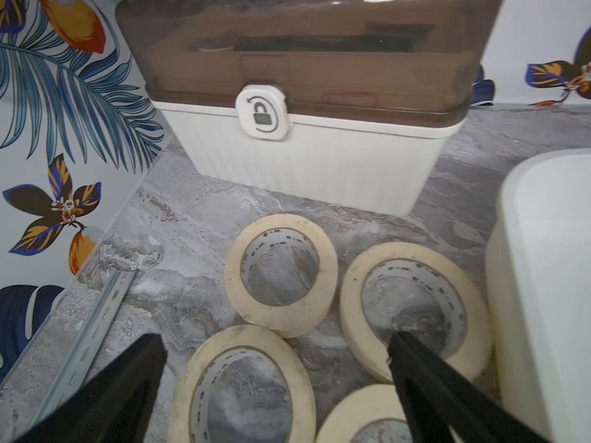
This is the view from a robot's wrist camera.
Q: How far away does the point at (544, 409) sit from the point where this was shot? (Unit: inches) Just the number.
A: 5.5
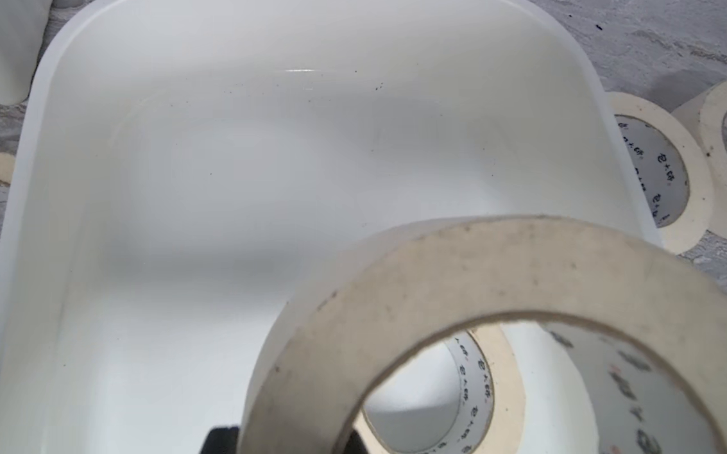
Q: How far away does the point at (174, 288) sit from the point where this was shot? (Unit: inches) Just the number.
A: 10.6
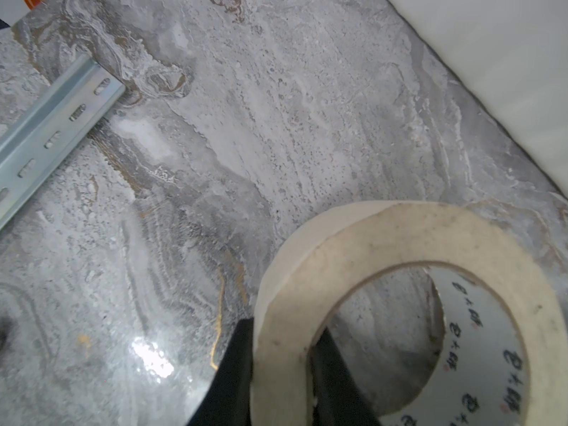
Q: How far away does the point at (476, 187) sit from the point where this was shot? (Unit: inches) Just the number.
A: 5.5
